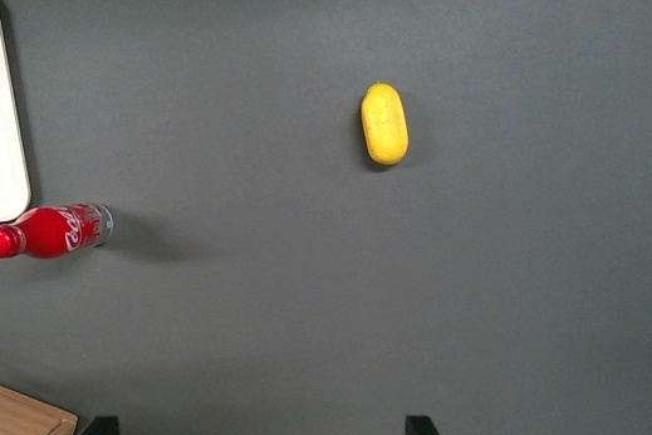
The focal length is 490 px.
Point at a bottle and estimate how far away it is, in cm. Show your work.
Pixel: (48, 231)
Edges: (45, 206), (49, 258)
Apparent size = √((49 − 45)² + (258 − 206)²) = 52 px
True size ≈ 5.2 cm
Depth = focal length × true size ÷ apparent size = 490 × 5.2 ÷ 52 = 49.0 cm
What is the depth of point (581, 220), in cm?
57.3
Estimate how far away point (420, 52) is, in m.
0.55
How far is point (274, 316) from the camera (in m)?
0.60
